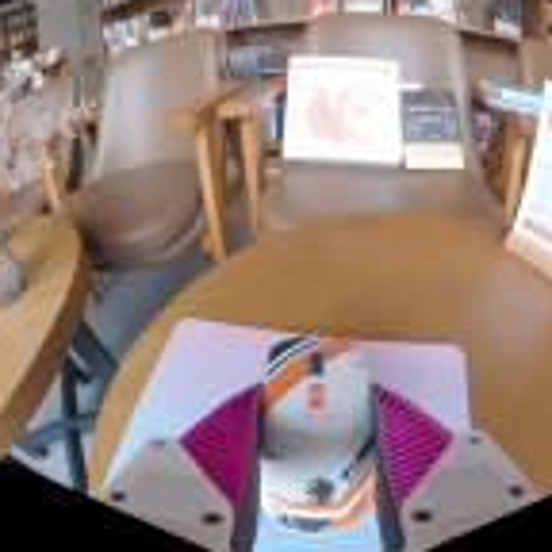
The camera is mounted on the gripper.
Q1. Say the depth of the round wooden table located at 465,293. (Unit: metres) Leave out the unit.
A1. 0.302

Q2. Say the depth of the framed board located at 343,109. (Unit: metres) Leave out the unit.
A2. 0.749

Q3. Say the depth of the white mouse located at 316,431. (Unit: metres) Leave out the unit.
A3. 0.131

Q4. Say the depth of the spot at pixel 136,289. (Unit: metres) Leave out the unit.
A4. 1.185

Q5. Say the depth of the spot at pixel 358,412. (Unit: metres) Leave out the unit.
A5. 0.134

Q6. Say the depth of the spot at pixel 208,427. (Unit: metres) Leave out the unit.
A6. 0.117

